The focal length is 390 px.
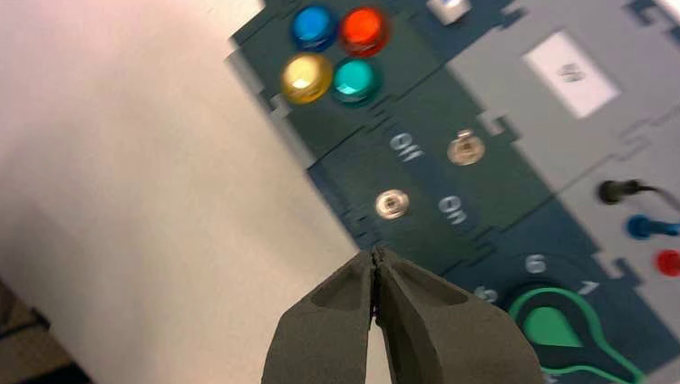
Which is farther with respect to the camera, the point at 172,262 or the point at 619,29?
the point at 172,262

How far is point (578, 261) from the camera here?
20.4 centimetres

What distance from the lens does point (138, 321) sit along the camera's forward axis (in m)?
0.356

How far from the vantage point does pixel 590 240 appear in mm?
204

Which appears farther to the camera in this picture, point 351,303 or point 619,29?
point 619,29

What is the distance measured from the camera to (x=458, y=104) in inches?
8.94

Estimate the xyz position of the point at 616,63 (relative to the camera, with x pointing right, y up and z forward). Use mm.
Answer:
(155, 72, 210)

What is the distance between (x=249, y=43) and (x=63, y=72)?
27.0 cm

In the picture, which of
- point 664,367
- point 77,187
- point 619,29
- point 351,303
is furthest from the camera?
point 77,187

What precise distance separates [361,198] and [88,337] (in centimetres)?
31.5

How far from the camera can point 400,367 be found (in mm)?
108

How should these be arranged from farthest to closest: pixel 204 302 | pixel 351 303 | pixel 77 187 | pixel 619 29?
1. pixel 77 187
2. pixel 204 302
3. pixel 619 29
4. pixel 351 303

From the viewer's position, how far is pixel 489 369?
0.227 ft

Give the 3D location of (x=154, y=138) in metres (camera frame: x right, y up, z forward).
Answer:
(-0.176, 0.051, 0.370)

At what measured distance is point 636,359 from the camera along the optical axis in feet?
0.634

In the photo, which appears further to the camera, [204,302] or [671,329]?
[204,302]

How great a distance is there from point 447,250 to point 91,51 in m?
0.406

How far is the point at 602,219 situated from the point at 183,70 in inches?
14.17

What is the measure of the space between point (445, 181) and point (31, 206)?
1.365 feet

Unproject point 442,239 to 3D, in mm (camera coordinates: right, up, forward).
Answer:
(60, -28, 221)

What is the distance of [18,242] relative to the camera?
399 millimetres

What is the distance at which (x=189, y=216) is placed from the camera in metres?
0.352

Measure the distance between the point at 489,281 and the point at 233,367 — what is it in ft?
0.754
